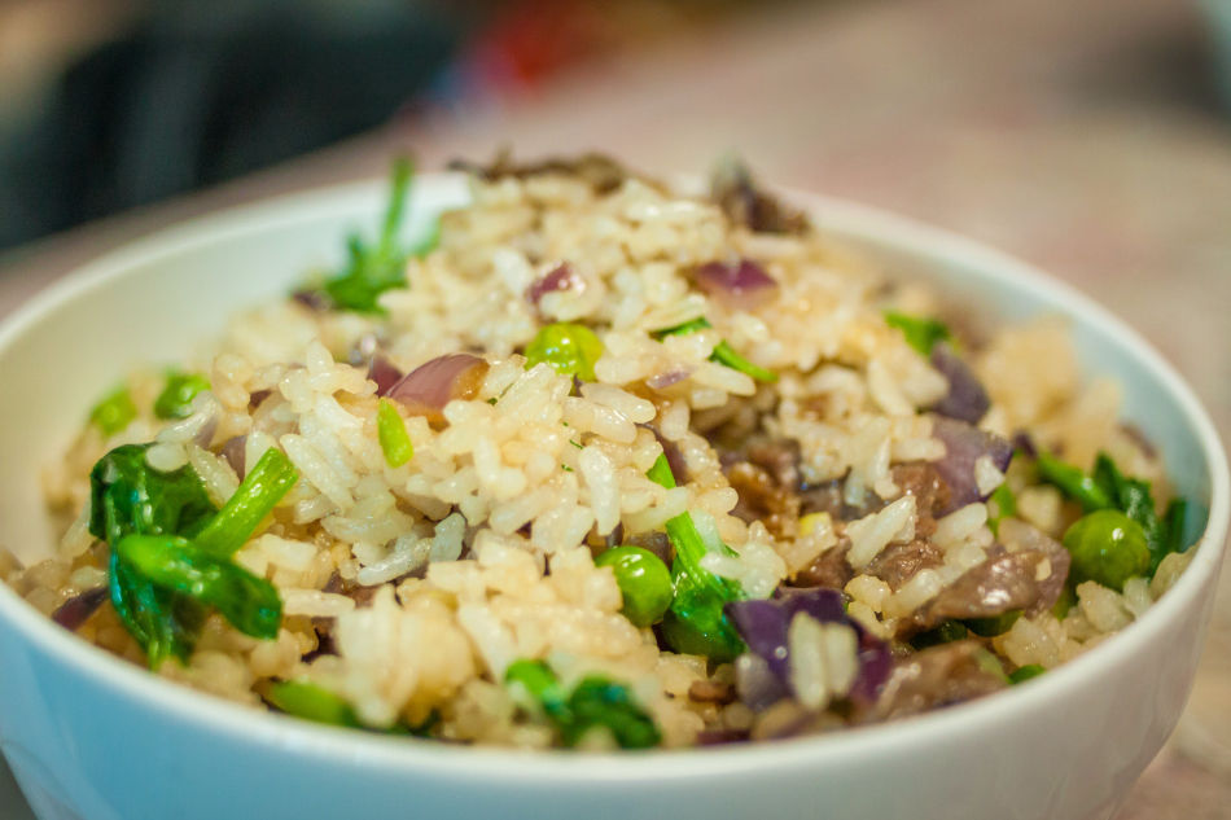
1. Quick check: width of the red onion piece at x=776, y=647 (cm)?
1.1 centimeters.
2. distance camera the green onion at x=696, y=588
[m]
0.153 meters.
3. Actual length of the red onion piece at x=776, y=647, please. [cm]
1.5 centimeters.
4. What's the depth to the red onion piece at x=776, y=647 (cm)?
14.1 centimeters.
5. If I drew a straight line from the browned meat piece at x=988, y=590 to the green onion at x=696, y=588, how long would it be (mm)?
28 millimeters.
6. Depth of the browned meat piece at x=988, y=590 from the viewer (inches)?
6.0 inches.
